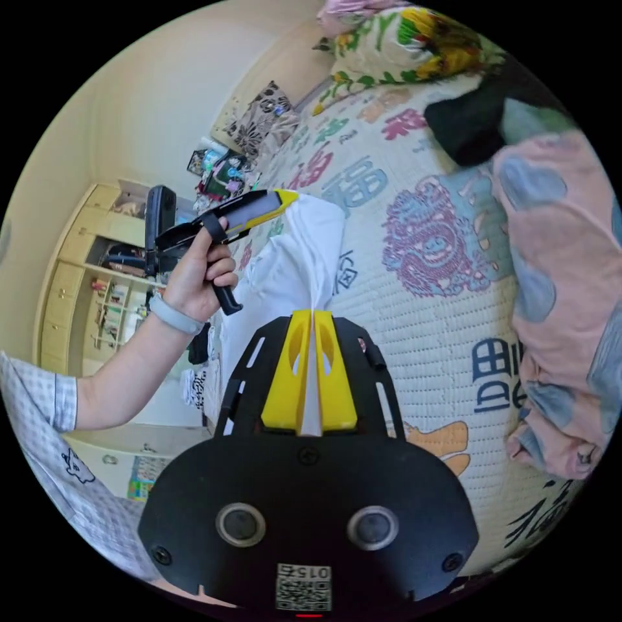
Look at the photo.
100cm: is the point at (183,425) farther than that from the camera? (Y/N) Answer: Y
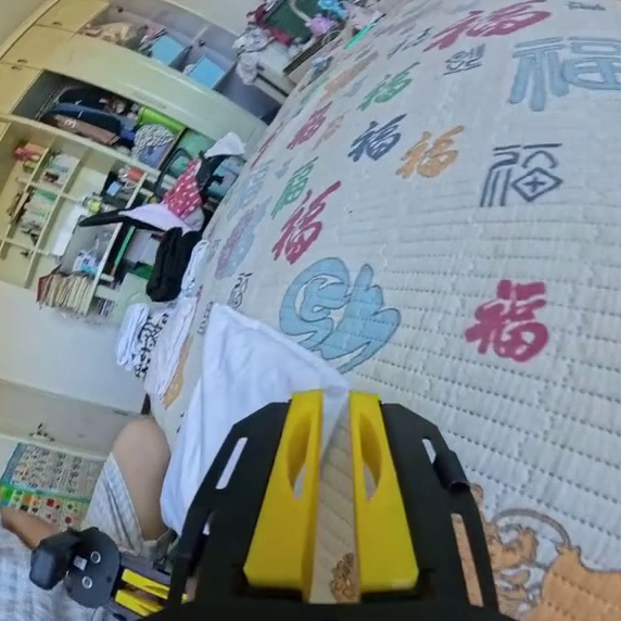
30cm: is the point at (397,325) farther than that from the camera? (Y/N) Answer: N
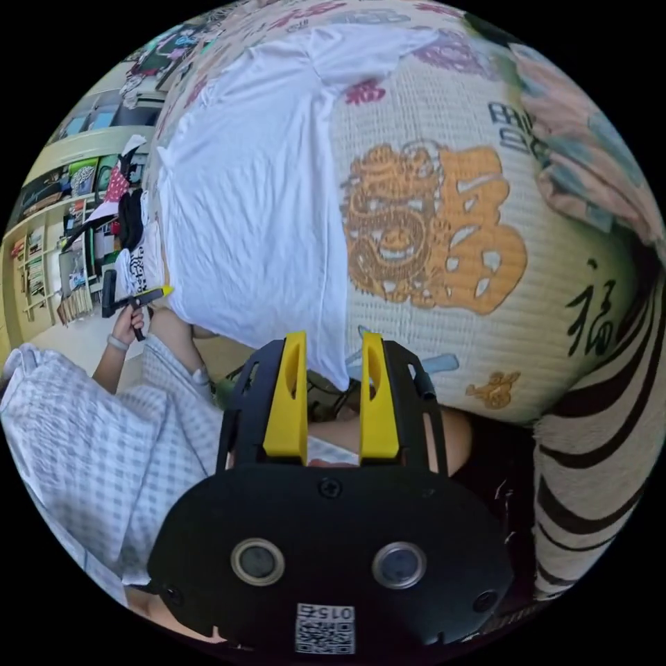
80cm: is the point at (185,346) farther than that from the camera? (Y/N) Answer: N
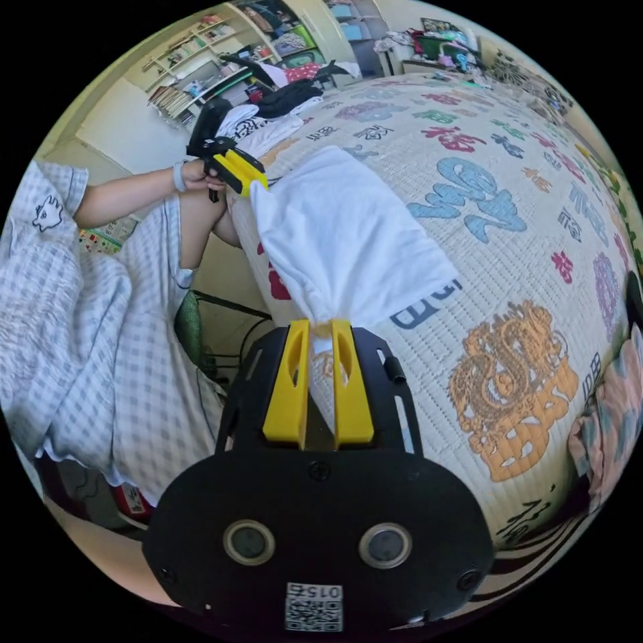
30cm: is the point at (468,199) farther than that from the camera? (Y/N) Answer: N
